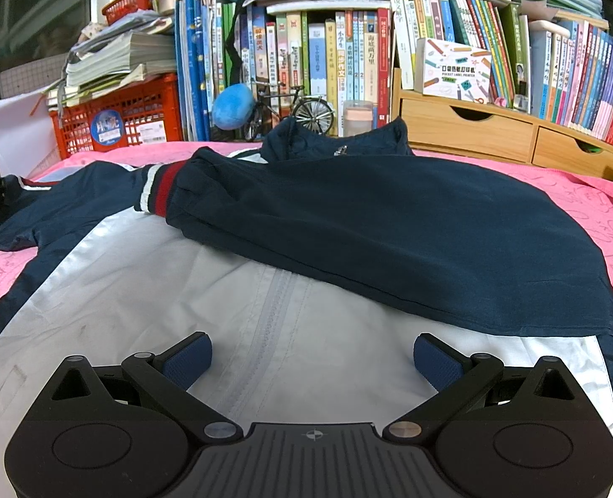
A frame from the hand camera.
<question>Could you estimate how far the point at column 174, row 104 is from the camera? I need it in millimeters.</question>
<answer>Roughly 473 mm from the viewpoint.</answer>
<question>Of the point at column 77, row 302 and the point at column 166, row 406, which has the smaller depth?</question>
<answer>Going with the point at column 166, row 406.</answer>
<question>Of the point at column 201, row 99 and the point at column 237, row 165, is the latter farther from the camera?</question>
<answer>No</answer>
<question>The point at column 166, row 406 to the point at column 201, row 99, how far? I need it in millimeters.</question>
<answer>Straight line: 537 mm.</answer>
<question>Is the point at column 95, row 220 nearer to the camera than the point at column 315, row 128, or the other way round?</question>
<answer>The point at column 95, row 220 is in front.</answer>
